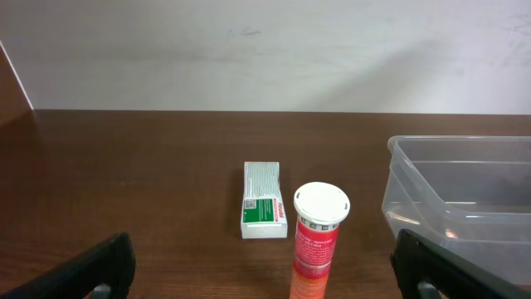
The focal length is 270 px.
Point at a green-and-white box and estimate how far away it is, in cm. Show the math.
Position in the image: (264, 223)
Opposite edges: (243, 200), (281, 200)
Size in pixels = 281 - 243 = 38 px
Real size ≈ 4.5 cm
Distance = focal length * real size / size in pixels = 270 * 4.5 / 38 = 32.0 cm
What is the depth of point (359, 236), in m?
0.314
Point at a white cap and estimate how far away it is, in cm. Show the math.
Position in the image: (321, 202)
Opposite edges: (294, 203), (349, 203)
Size in pixels = 349 - 294 = 55 px
Real size ≈ 3.4 cm
Distance = focal length * real size / size in pixels = 270 * 3.4 / 55 = 16.7 cm
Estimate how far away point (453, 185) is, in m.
0.339
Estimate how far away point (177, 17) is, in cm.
52.8
